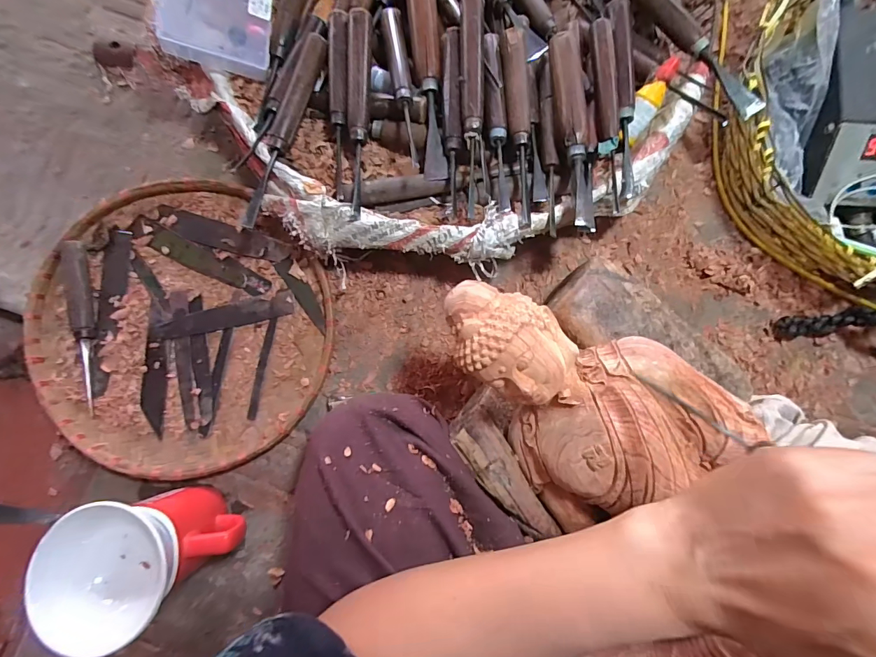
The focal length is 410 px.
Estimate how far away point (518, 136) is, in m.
0.357
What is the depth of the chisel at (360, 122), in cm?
36.5
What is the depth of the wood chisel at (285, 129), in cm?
37.5
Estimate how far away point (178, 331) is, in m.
0.403
